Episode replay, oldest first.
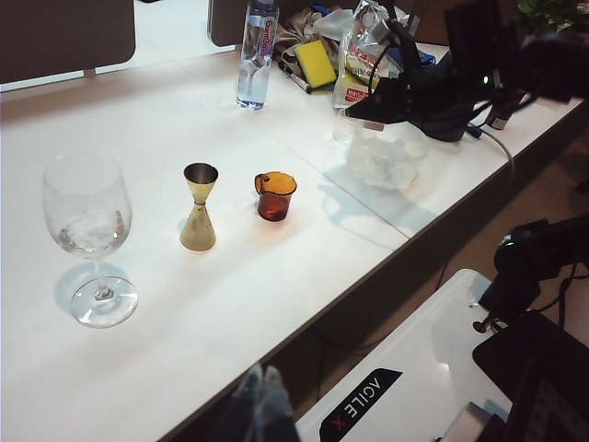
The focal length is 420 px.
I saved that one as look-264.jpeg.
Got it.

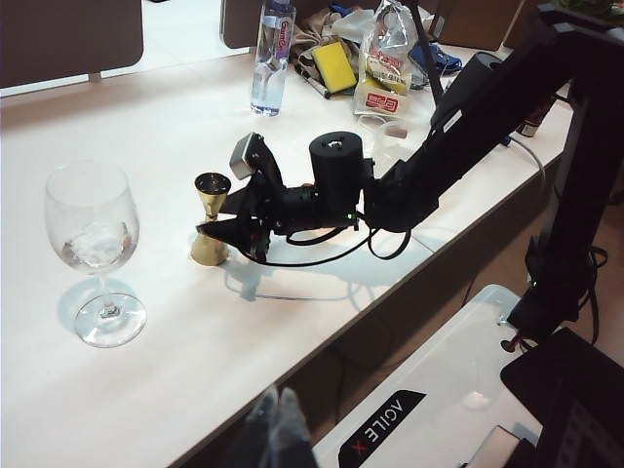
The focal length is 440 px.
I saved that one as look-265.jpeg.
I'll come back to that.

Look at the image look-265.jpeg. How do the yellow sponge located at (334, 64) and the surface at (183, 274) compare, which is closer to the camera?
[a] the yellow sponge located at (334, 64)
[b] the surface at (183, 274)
b
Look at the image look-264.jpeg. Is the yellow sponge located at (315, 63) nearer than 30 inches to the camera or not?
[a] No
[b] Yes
a
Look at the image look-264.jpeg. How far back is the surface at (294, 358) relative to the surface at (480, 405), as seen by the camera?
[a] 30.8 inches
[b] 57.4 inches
a
